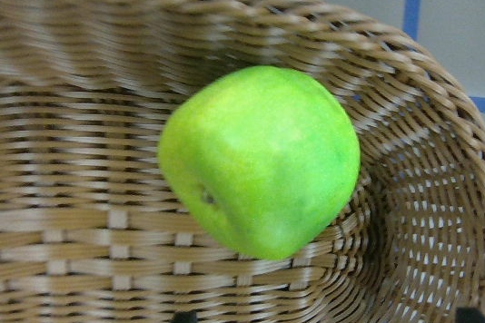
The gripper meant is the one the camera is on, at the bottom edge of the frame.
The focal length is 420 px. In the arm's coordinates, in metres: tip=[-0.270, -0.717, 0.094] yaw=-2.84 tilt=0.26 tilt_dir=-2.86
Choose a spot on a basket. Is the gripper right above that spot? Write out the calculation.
Basket: pixel (110, 4)
Where the gripper would land: (274, 250)
Offset right in the picture ≈ -0.071 m
Offset up in the picture ≈ 0.121 m
Picture right, in the arm's axes = (cos(yaw), sin(yaw)) = (cos(-2.84), sin(-2.84)) = (-0.955, -0.297)
Picture up, in the arm's axes = (-sin(yaw), cos(yaw)) = (0.297, -0.955)
Move = offset right * picture right + offset up * picture up = -0.071 * (-0.955, -0.297) + 0.121 * (0.297, -0.955) = (0.104, -0.094) m
New position = tip + move = (-0.270, -0.717) + (0.104, -0.094) = (-0.166, -0.811) m
Length of the move = sqrt(0.104^2 + (-0.094)^2) = 0.140 m
Lined up (within 0.02 m)? 0.140 >= 0.02, so no
